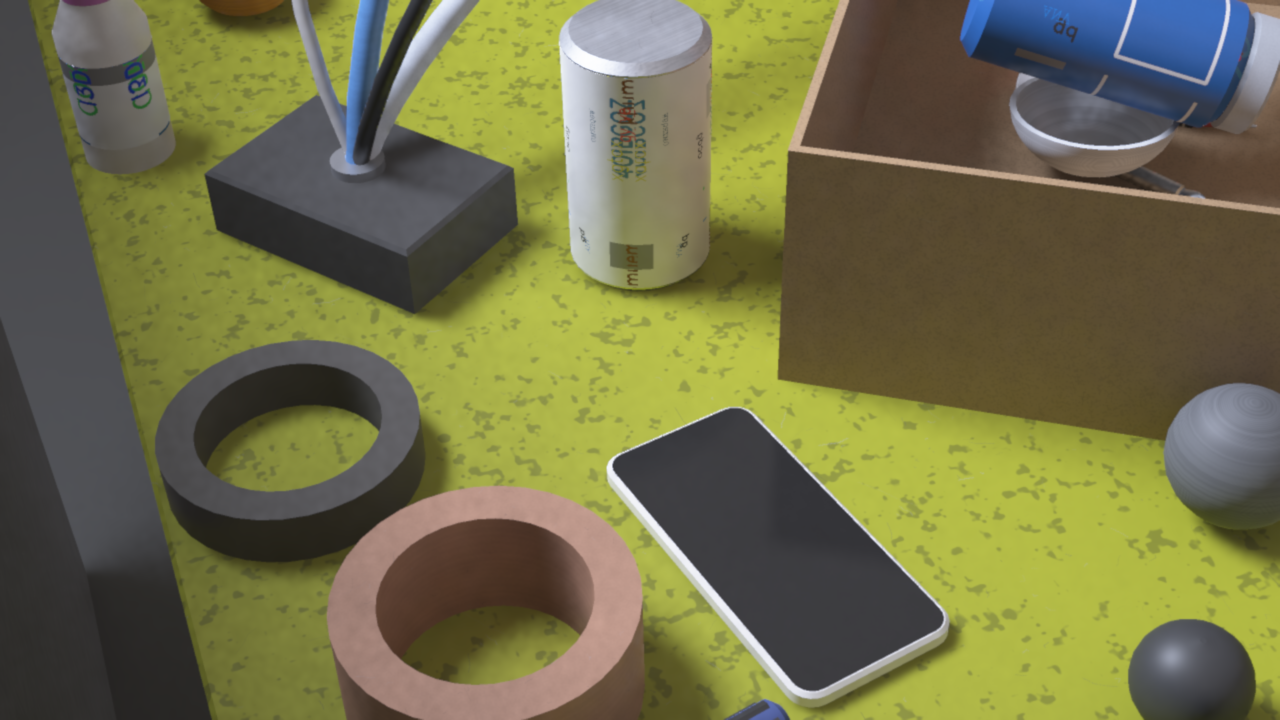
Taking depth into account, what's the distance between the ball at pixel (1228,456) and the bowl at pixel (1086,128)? 26.7 cm
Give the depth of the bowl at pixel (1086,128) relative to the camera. 87.0 cm
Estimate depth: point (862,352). 73.5 cm
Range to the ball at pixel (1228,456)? 65.0 cm
